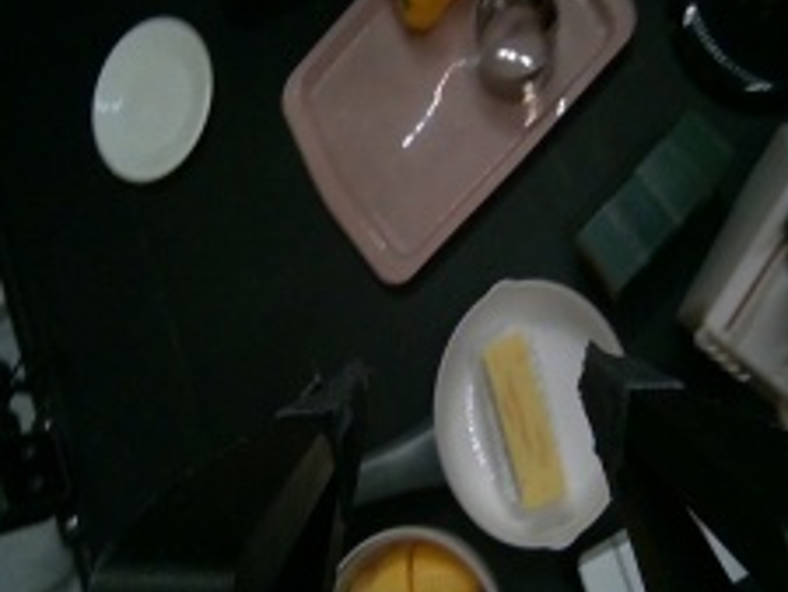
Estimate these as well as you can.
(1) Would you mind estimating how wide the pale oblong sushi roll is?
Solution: 2.6cm
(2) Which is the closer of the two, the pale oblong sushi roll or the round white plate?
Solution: the pale oblong sushi roll
